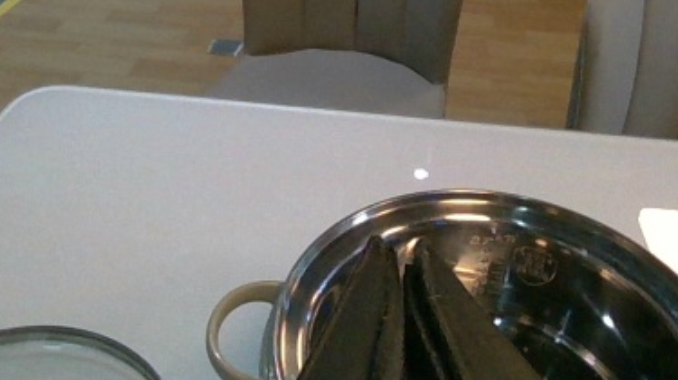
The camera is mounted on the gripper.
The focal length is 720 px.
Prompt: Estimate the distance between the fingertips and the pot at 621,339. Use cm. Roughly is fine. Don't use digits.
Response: thirty-seven centimetres

